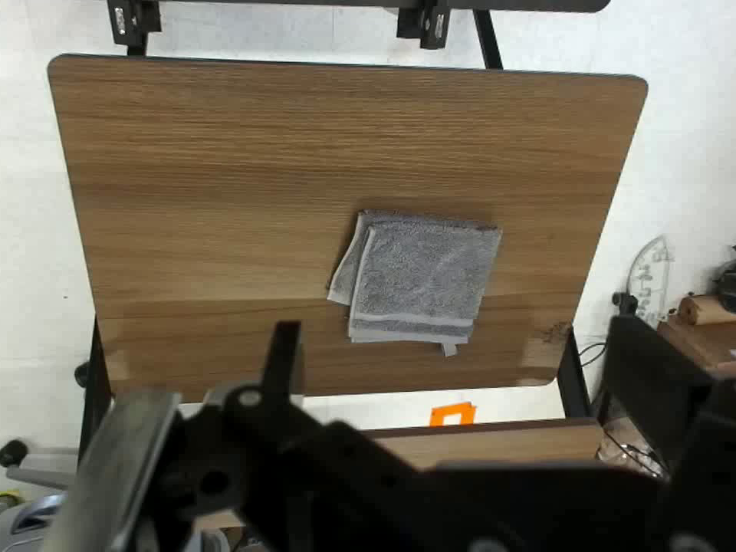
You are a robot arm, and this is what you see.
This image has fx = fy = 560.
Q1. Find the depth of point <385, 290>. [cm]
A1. 72.9 cm

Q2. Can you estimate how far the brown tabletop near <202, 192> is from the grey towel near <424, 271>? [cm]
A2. 28.7 cm

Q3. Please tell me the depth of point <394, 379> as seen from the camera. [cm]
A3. 82.1 cm

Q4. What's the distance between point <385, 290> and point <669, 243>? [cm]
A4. 118.8 cm

